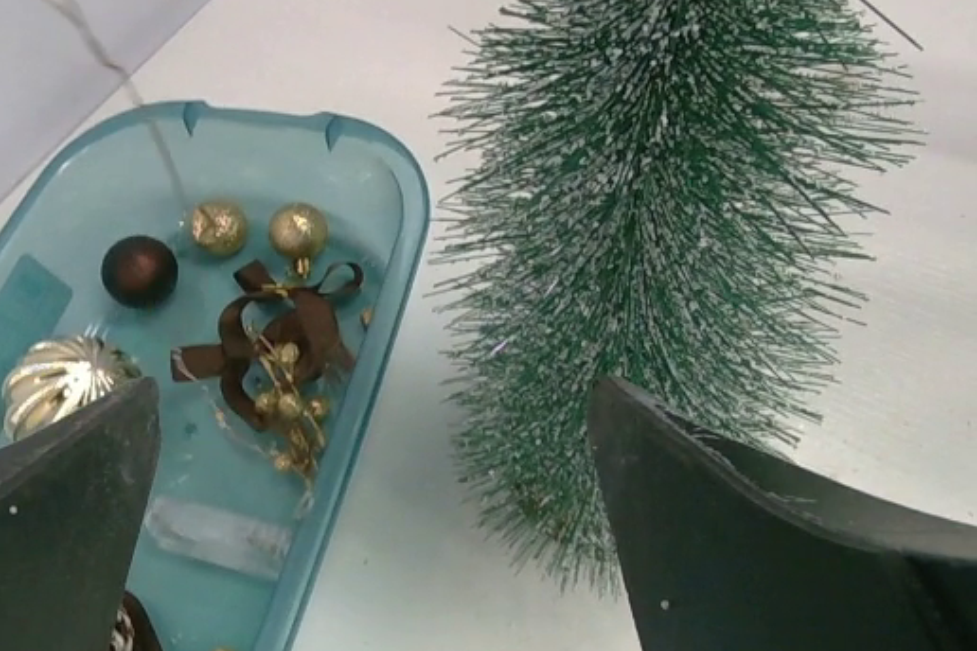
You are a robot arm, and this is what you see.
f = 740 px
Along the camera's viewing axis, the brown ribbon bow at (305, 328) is 0.44 m out.
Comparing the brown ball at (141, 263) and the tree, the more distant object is the brown ball.
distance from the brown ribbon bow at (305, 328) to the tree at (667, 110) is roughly 0.29 m
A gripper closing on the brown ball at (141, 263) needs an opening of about 0.05 m.
